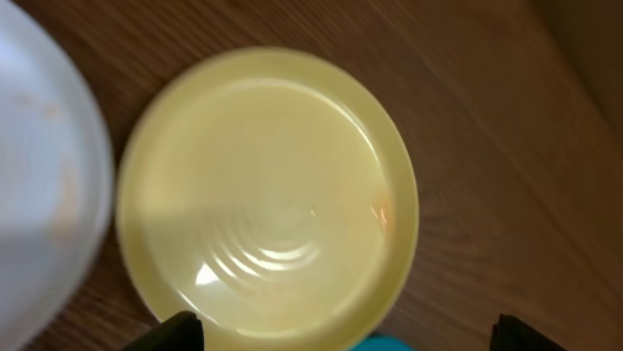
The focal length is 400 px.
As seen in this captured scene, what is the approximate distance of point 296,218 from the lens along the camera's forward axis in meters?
0.257

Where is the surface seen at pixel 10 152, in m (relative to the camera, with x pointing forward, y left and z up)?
(0.199, 0.139, 0.010)

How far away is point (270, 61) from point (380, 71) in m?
0.098

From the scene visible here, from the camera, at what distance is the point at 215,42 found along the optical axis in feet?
0.823

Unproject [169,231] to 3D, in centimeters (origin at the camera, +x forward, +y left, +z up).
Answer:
(22.4, 7.6, -3.1)

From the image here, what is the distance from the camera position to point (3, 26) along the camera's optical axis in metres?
0.190

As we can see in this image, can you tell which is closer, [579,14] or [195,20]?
[195,20]

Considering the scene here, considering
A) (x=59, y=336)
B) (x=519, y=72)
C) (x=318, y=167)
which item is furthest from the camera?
(x=519, y=72)

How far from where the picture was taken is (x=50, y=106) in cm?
20.2

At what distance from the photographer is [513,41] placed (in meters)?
0.388

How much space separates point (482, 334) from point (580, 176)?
225 mm

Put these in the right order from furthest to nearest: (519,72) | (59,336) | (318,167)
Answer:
(519,72) → (318,167) → (59,336)

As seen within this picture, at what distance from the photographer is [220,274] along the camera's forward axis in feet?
0.767

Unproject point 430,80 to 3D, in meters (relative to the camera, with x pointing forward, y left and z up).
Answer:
(0.330, -0.100, 0.079)

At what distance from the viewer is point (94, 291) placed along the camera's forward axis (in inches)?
8.17

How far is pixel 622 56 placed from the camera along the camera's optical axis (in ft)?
1.295

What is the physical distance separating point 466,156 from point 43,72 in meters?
0.297

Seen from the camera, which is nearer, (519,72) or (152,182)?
(152,182)

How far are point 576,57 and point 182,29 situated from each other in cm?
41.7

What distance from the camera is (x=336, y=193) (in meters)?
0.272

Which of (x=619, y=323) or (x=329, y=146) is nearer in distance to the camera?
(x=329, y=146)

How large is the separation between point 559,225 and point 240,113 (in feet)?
1.133

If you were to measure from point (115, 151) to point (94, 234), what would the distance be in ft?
0.146
